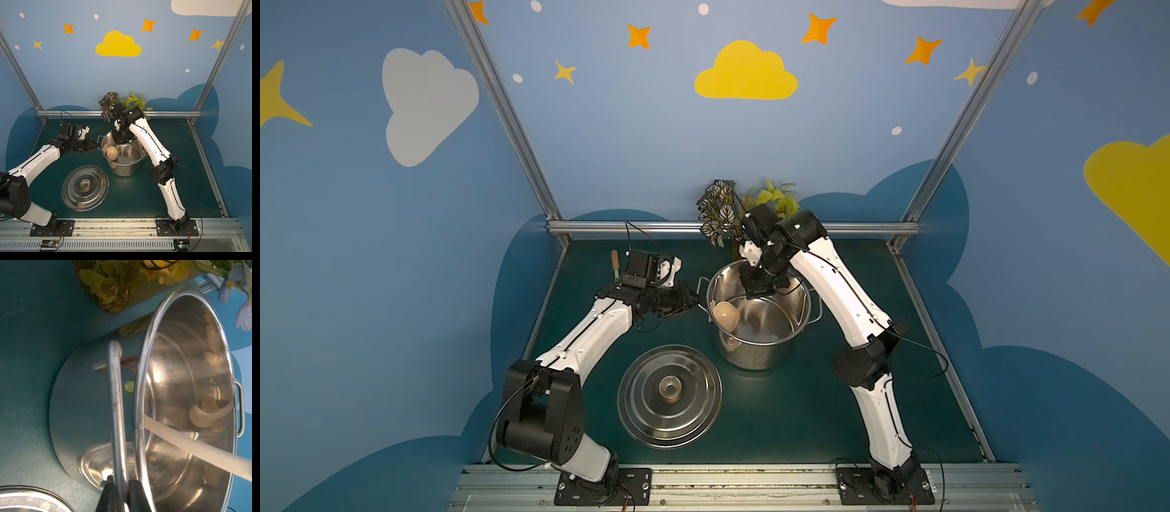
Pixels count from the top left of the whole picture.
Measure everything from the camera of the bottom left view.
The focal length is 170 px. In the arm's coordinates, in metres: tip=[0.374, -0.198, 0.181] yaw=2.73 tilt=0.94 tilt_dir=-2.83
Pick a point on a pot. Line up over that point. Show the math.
Pot: at (83, 407)
Going straight down, the gripper lands at: (126, 476)
Offset right in the picture ~ 0.022 m, after correcting for the viewing angle (in raw pixels, the point is left of the landing spot)
Offset up in the picture ~ 0.032 m
Picture right, in the arm's axes = (cos(yaw), sin(yaw)) = (cos(2.73), sin(2.73)) = (-0.916, 0.400)
Picture up, in the arm's axes = (-sin(yaw), cos(yaw)) = (-0.400, -0.916)
Move = offset right * picture right + offset up * picture up = 0.022 * (-0.916, 0.400) + 0.032 * (-0.400, -0.916) = (-0.033, -0.021) m
Target = tip + move = (0.374, -0.198) + (-0.033, -0.021) = (0.341, -0.219) m
Distance to move = sqrt((-0.033)**2 + (-0.021)**2) = 0.039 m
Lined up already (within 0.02 m)? 0.039 >= 0.02, so no
